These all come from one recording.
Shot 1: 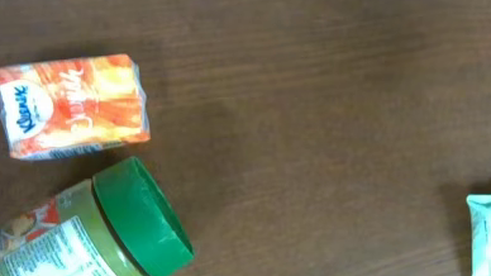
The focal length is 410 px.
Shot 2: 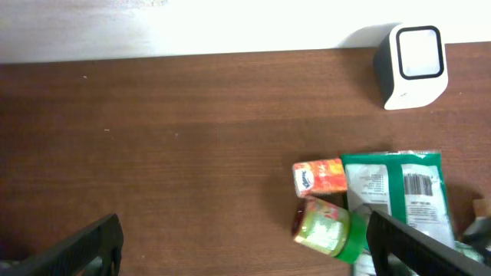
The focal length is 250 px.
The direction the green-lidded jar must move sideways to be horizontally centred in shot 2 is left.
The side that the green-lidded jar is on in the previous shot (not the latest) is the left.
